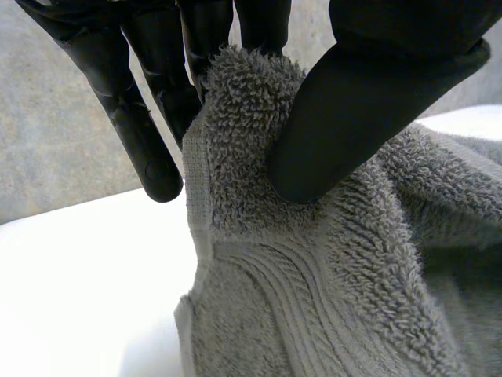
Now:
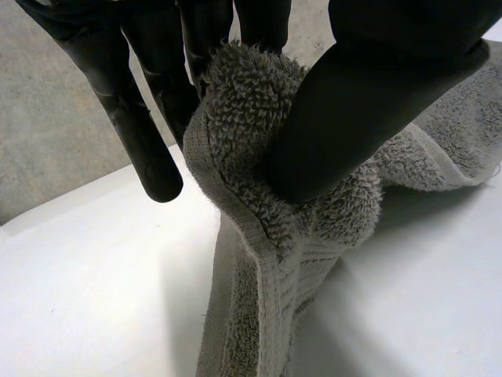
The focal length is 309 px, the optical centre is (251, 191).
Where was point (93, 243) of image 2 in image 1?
[84, 285]
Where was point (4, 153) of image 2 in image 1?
[7, 158]
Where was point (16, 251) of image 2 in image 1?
out of view
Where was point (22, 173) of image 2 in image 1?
[20, 181]
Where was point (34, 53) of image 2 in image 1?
[61, 68]
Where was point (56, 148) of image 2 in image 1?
[61, 162]
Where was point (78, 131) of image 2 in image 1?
[87, 149]
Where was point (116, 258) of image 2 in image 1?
[107, 314]
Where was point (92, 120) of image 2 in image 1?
[103, 141]
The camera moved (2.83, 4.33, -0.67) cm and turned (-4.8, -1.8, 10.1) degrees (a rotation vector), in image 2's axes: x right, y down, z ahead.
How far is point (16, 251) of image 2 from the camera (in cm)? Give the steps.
In image 1: out of view, so can't triangulate
Depth by eye ≈ 42.0 cm
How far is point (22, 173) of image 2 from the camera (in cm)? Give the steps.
In image 1: (20, 181)
Lens distortion: small
Without the rotation = (20, 181) rotated by (4.8, 1.8, -10.1) degrees = (34, 195)
Shift in y = 195 - 173 = 22 px
Pixels from centre = 195 - 191 = 4 px
Depth = (focal length * move down - pixels from centre * move ahead) / shift = (309 * 4.33 - 4 * (-0.67)) / 22 = (1337.97 - (-2.68)) / 22 = 1340.65 / 22 = 60.9 cm
